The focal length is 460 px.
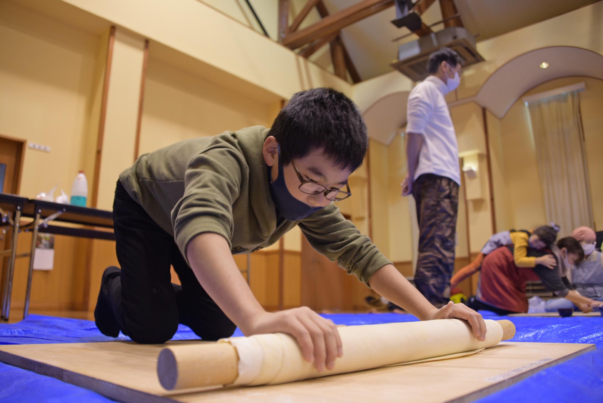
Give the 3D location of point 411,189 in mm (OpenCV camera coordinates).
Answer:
(618, -70, 2592)

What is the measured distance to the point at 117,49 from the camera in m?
4.15

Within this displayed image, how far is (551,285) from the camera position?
2.88 m

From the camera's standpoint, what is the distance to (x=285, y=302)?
5.39 m

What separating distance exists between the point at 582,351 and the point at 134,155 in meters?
3.88

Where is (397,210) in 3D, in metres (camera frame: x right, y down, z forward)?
(1.35, 0.13, 6.50)

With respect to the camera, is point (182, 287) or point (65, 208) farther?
point (65, 208)

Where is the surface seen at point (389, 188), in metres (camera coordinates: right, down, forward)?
(1.27, -0.18, 6.64)

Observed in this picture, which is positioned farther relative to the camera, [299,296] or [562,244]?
[299,296]

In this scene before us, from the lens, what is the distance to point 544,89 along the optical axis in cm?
542

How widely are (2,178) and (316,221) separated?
11.3 feet

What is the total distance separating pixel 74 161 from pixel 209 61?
5.50 feet

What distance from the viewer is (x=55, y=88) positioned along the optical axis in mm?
4000

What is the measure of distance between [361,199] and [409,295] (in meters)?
5.21

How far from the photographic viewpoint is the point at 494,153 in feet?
18.3

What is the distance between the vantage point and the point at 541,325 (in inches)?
67.4

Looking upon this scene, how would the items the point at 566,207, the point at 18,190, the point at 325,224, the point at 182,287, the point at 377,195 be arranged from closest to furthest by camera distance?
1. the point at 325,224
2. the point at 182,287
3. the point at 18,190
4. the point at 566,207
5. the point at 377,195

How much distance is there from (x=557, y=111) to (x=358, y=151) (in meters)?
5.28

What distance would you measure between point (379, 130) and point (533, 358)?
5.79m

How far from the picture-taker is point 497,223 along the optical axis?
5301mm

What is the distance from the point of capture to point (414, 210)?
20.1ft

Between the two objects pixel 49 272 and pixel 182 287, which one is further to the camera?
pixel 49 272

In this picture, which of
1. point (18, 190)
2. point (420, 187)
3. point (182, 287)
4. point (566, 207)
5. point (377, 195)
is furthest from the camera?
point (377, 195)
